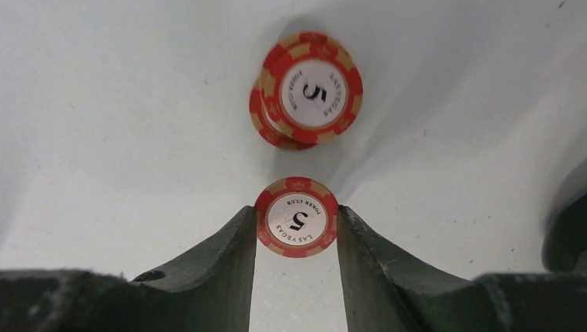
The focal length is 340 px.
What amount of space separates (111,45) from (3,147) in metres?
0.078

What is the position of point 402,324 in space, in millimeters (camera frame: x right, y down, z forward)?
(18, 26, 54)

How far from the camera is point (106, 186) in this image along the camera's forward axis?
0.549 ft

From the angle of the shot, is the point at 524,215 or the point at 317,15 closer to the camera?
the point at 317,15

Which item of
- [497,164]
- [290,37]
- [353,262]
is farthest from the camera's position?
[497,164]

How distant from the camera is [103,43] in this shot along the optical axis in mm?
145

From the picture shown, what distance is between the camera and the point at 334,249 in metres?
0.175

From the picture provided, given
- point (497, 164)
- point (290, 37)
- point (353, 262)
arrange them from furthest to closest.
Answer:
point (497, 164) → point (290, 37) → point (353, 262)

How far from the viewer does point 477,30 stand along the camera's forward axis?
137 mm

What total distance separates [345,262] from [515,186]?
10.2 centimetres

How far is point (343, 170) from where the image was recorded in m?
0.160

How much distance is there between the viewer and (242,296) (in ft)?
0.324

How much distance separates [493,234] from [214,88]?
15.5cm

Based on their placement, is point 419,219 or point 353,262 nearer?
point 353,262

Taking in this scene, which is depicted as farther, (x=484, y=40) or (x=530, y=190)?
(x=530, y=190)

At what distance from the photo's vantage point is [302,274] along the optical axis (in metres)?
0.181

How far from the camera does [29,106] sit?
0.510ft

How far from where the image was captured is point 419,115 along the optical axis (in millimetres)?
150

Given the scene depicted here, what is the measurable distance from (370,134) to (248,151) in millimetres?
57

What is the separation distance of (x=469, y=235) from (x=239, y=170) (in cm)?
12.1

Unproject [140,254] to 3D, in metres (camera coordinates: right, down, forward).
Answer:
(-0.083, 0.048, 0.180)

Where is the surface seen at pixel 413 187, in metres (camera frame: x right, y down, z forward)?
(0.058, 0.011, 0.161)

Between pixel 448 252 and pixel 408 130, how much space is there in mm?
71
